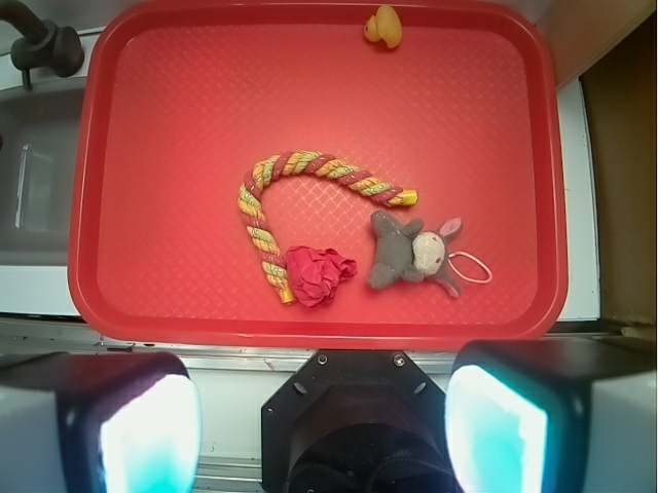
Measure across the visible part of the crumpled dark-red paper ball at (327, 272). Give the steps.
True size ≈ 5.3 cm
Opposite edges: (288, 279), (356, 268)
Size in pixels = √((356 − 288)² + (279 − 268)²) = 69 px
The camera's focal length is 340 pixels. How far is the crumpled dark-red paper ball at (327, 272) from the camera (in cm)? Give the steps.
Distance = focal length × true size ÷ size in pixels = 340 × 5.3 ÷ 69 = 26.1 cm
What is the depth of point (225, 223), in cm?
28.8
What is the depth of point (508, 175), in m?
0.285
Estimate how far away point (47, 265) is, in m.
0.293
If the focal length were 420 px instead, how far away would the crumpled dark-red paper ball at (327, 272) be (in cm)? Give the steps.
Distance = focal length × true size ÷ size in pixels = 420 × 5.3 ÷ 69 = 32.3 cm
